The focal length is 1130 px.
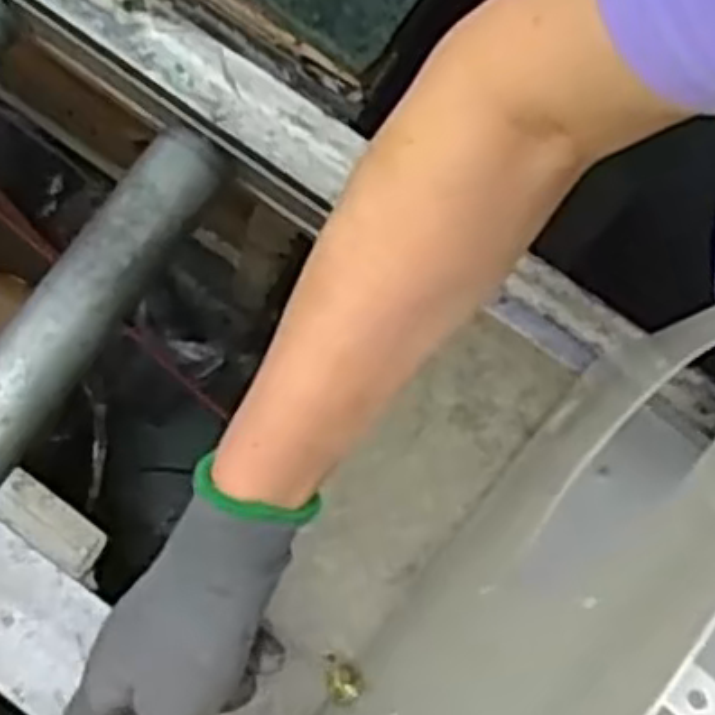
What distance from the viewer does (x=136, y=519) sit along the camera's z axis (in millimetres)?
1231

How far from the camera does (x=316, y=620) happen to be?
1.785 feet

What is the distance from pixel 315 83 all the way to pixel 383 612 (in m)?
0.267

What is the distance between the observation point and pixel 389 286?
0.415 meters

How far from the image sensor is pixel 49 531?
0.756 meters

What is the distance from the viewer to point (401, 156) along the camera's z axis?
39.6 centimetres

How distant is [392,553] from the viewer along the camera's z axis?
1.820ft

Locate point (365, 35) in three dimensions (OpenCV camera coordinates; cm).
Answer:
(0.5, -16.8, 57.8)

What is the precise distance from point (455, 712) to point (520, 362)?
0.597 feet

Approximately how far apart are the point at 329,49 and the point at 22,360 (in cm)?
22.5

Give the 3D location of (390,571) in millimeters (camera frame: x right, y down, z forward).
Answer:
(14, 100, 553)

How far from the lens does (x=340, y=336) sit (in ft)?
1.386

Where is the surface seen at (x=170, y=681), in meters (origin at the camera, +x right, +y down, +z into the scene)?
(-0.072, 0.122, 0.440)

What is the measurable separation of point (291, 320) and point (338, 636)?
0.180 m

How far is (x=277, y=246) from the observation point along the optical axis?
0.843 m

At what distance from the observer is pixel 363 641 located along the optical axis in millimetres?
546
